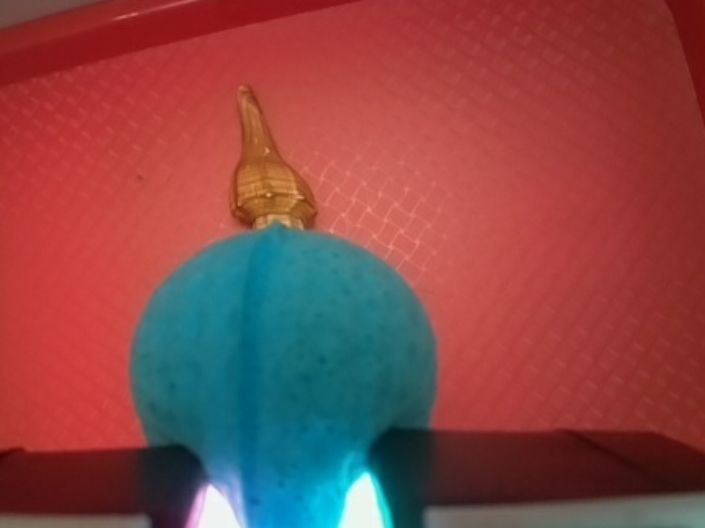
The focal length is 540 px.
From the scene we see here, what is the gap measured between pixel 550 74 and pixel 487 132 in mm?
38

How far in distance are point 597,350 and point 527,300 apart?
37 millimetres

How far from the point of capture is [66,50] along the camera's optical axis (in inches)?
9.15

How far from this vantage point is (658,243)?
247 mm

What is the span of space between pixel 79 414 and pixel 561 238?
0.744 ft

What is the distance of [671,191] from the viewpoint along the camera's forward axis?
0.25 metres

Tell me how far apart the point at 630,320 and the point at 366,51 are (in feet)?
0.54

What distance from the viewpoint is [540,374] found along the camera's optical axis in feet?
0.79

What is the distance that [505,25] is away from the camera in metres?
0.25

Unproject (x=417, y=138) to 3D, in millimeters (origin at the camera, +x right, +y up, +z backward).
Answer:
(28, 55, -244)

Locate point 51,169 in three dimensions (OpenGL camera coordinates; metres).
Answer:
(-0.139, 0.045, -0.235)

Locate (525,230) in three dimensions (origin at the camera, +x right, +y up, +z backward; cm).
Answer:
(7.4, 1.4, -24.4)

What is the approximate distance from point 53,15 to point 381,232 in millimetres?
180

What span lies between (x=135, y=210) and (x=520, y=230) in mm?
170

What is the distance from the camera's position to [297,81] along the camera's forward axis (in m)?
0.24

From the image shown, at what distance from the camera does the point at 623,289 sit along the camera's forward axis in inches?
9.63

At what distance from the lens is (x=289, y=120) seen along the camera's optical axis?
9.53 inches

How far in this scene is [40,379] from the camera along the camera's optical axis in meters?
0.23
